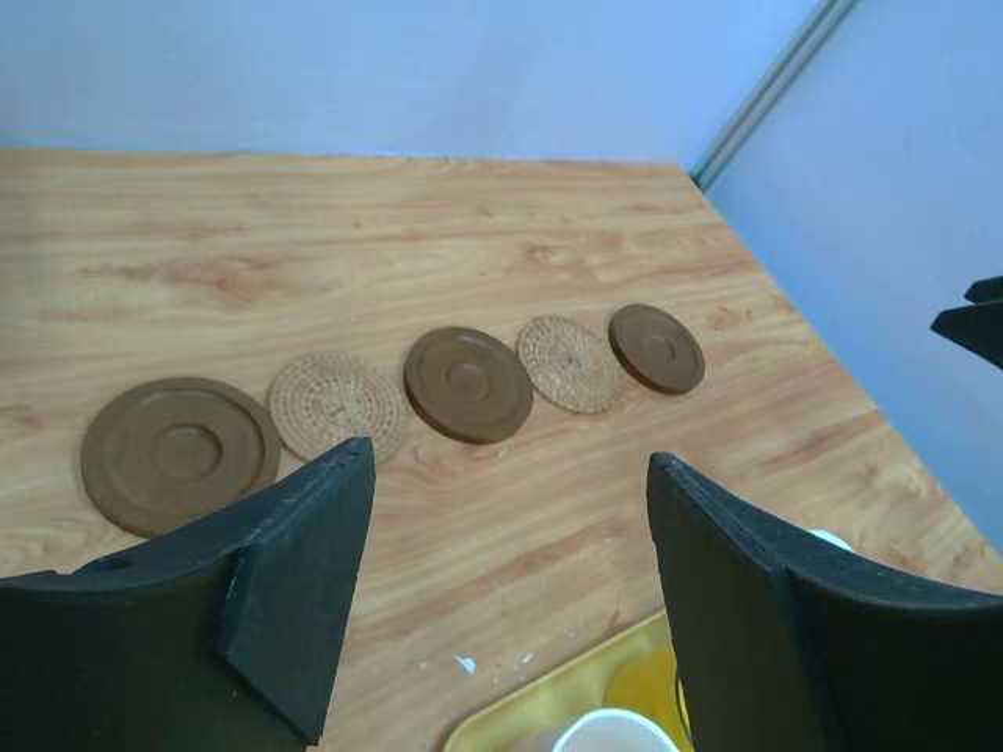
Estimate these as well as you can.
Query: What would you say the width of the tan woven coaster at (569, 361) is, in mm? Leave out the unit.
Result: 106
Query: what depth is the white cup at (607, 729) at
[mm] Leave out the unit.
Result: 312
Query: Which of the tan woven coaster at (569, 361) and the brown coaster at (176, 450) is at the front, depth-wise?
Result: brown coaster
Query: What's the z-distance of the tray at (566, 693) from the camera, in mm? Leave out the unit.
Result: 391
